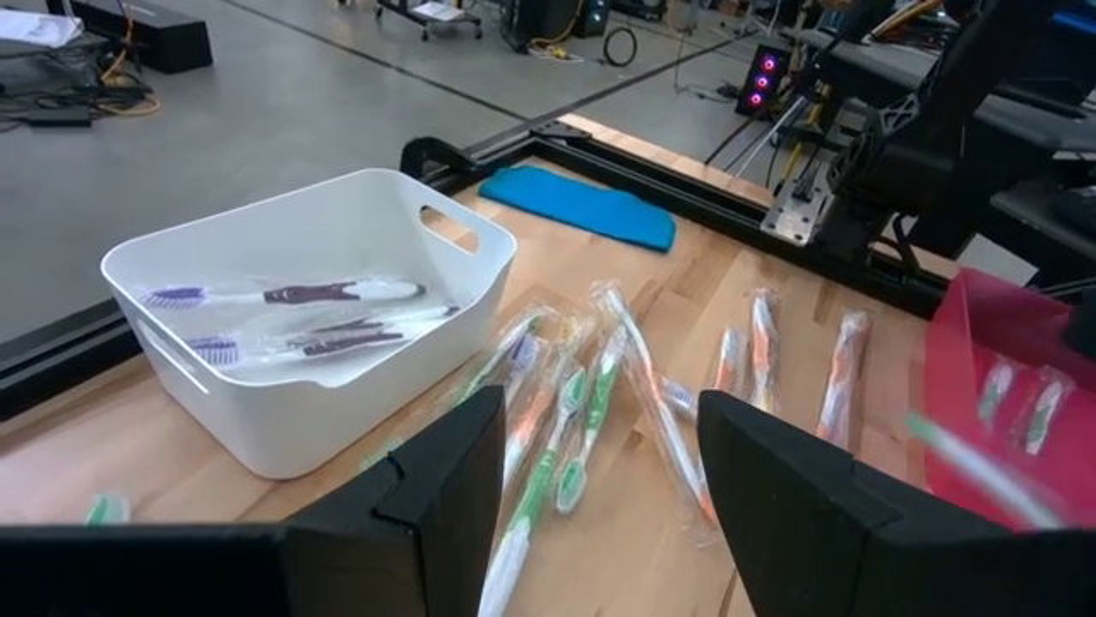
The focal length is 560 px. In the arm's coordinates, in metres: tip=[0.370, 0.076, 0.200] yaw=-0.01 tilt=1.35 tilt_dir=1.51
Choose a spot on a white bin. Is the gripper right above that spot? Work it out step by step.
White bin: pixel (310, 326)
Going straight down, the gripper lands: below the picture
Offset right in the picture ≈ -0.132 m
Offset up in the picture ≈ 0.208 m
Picture right, in the arm's axes = (cos(yaw), sin(yaw)) = (cos(-0.01), sin(-0.01)) = (1.000, -0.010)
Picture up, in the arm's axes = (-sin(yaw), cos(yaw)) = (0.010, 1.000)
Move = offset right × picture right + offset up × picture up = -0.132 × (1.000, -0.010) + 0.208 × (0.010, 1.000) = (-0.130, 0.209) m
New position = tip + move = (0.370, 0.076) + (-0.130, 0.209) = (0.240, 0.285) m
Distance to move = √((-0.130)² + 0.209²) = 0.246 m
Lined up (within 0.02 m)? 0.246 ≥ 0.02, so no
